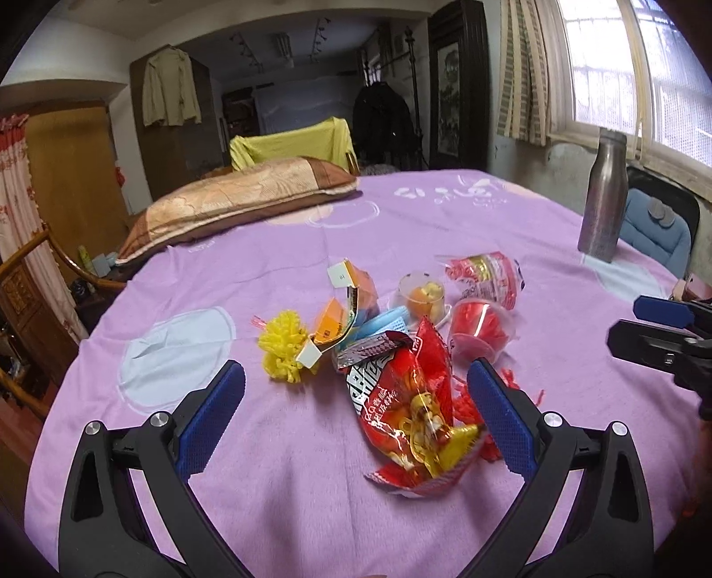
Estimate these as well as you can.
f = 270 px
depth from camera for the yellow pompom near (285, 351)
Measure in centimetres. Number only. 19.1
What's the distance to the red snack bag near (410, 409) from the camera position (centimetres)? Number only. 12.7
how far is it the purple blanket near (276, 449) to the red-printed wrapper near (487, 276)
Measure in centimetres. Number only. 22.2
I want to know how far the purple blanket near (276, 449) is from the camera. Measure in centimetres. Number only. 15.6
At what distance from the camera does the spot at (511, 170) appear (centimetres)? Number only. 148.2
